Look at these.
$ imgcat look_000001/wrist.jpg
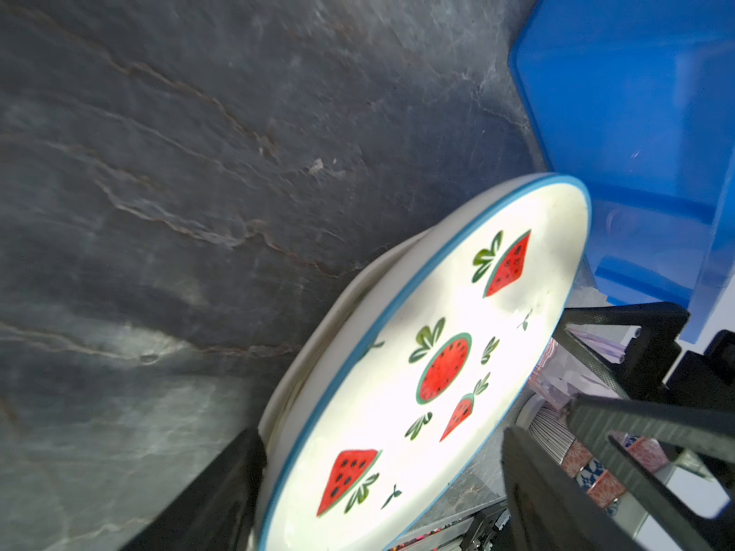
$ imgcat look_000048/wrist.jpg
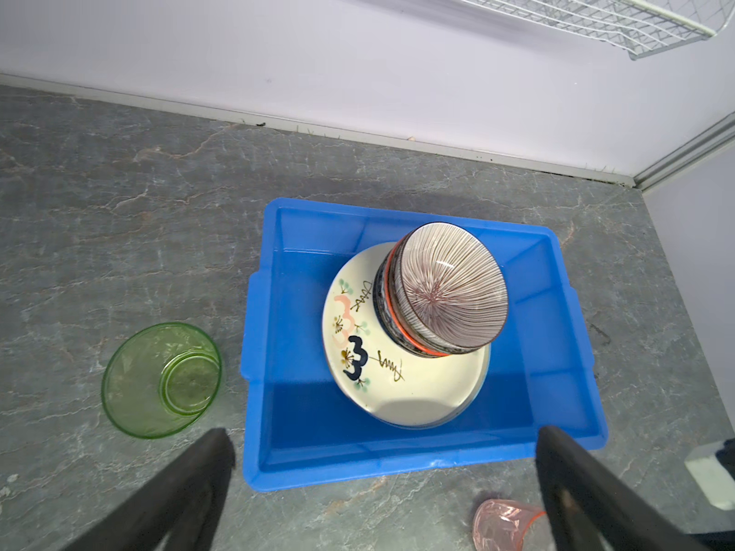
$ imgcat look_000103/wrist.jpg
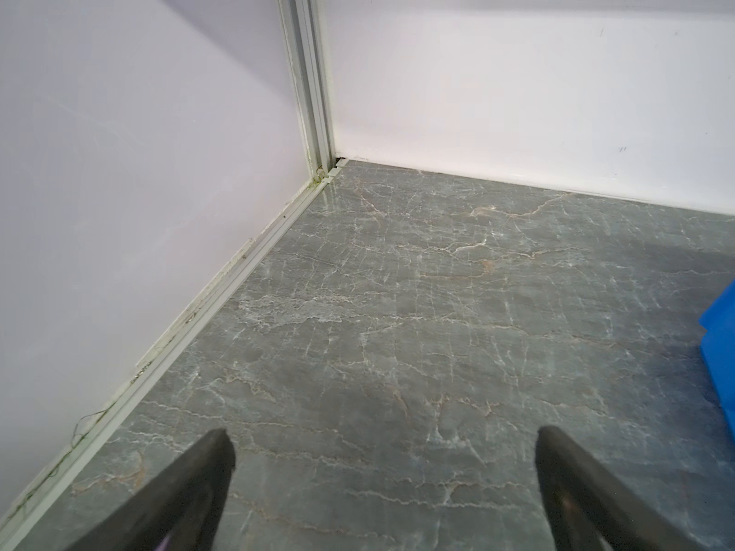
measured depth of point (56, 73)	20.2 cm
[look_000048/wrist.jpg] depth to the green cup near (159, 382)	32.8 cm
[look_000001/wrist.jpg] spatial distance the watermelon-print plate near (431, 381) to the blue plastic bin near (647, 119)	14.3 cm
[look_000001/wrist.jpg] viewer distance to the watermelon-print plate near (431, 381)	15.8 cm
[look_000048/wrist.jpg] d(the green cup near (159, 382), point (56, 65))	40.6 cm
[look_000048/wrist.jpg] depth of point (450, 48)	41.5 cm
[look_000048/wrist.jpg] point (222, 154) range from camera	43.5 cm
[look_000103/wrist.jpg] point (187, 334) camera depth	27.0 cm
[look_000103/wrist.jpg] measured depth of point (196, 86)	29.5 cm
